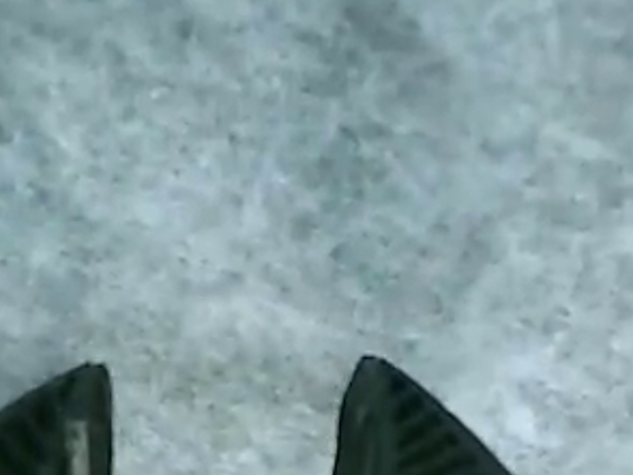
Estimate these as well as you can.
i need the depth for the grey carpeted desk at x=503, y=37
Round it. Spell it out. ten centimetres
Tell me the distance from the camera to point x=252, y=336. Round it. Spell it out. thirteen centimetres
Check: point x=380, y=430 nearer than 8 centimetres to camera? no
Find which of point x=327, y=18 and point x=543, y=355 lies farther from the camera. point x=543, y=355
Say the depth of point x=136, y=409. Round it. Spell it out. fourteen centimetres
Using depth, how far is the grey carpeted desk at x=503, y=37 from point x=543, y=355? Round it. Spell it out. five centimetres
In terms of distance to the camera, which is greater: point x=389, y=149 or point x=477, y=379? point x=477, y=379
Now find how far point x=136, y=409 is from point x=327, y=18. Round it. Spell it out. six centimetres
